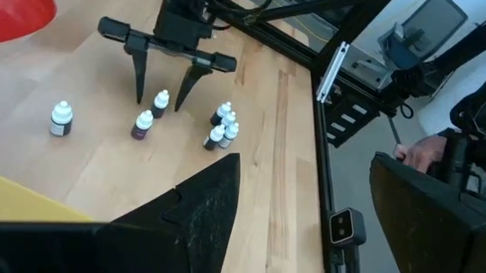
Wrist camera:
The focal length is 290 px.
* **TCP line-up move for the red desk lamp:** Left: 17.6 cm and up: 6.0 cm.
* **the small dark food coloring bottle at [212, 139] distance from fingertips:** 31.2 cm.
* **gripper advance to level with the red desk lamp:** 10.5 cm.
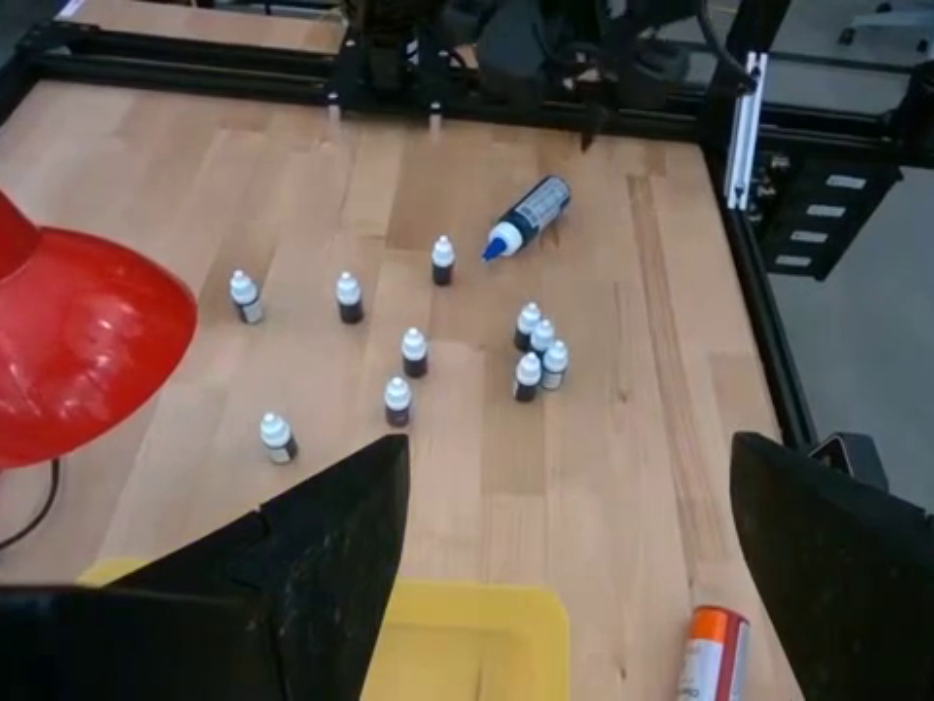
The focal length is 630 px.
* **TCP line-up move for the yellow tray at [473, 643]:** Left: 3.6 cm and down: 23.7 cm.
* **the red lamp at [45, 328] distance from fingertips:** 24.8 cm.
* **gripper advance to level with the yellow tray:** 20.1 cm.
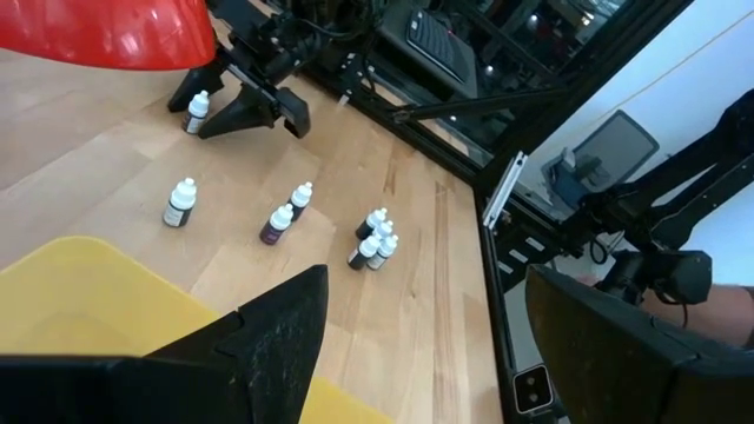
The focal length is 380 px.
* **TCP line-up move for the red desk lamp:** Left: 12.8 cm and up: 7.4 cm.
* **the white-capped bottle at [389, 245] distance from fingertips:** 29.8 cm.
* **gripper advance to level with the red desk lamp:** 9.2 cm.
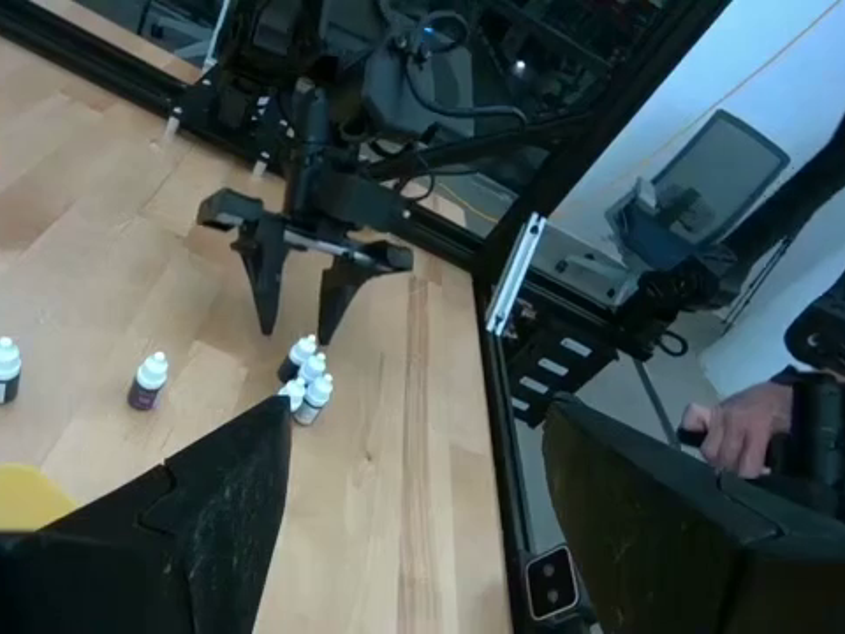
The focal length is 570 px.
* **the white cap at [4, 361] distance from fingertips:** 29.0 cm.
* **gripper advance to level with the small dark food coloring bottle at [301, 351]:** 30.5 cm.
